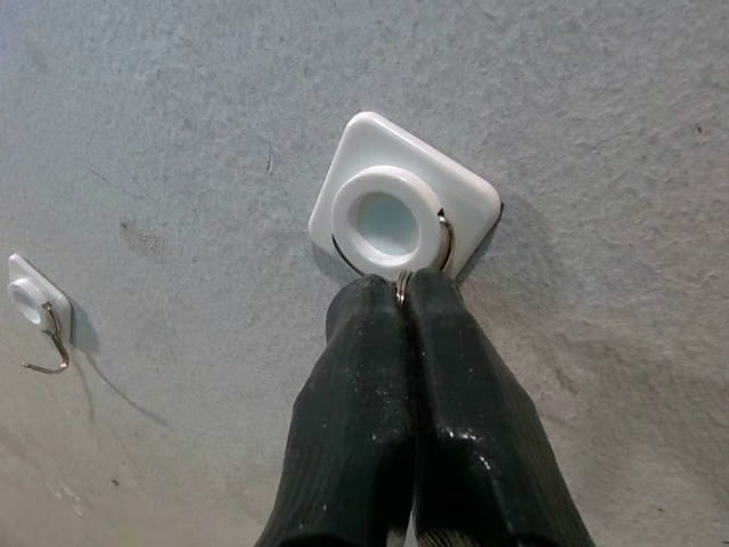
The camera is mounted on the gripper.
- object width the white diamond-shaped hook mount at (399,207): 1.6 in
